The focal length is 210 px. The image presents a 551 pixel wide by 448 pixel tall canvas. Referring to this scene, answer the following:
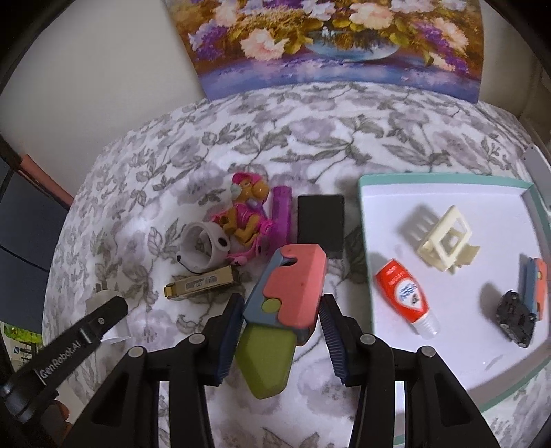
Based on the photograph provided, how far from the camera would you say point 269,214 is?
0.716 feet

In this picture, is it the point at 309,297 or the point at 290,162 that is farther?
the point at 290,162

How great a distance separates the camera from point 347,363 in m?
0.067

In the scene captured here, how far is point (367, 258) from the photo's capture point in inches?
5.83

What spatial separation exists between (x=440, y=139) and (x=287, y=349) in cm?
31.5

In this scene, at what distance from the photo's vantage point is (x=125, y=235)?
10.42 inches

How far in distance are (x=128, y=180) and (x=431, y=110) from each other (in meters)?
0.570

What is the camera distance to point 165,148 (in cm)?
33.7

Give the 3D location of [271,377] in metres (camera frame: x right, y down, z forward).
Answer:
(-0.004, 0.061, 0.083)

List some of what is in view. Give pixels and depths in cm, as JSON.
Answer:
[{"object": "teal-rimmed white tray", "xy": [447, 179], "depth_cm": 15.9}, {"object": "floral-patterned cloth", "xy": [309, 144], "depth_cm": 24.0}]

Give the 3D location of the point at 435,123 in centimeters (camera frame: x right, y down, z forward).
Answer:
(23.6, -17.9, 21.6)

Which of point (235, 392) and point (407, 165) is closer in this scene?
point (235, 392)

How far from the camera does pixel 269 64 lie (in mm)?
292

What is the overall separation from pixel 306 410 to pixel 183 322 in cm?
14.9

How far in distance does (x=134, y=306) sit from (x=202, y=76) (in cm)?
44.0

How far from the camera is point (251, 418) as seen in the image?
5.64 inches

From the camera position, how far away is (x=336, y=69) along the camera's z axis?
0.912 ft

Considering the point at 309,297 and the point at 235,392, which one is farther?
the point at 235,392
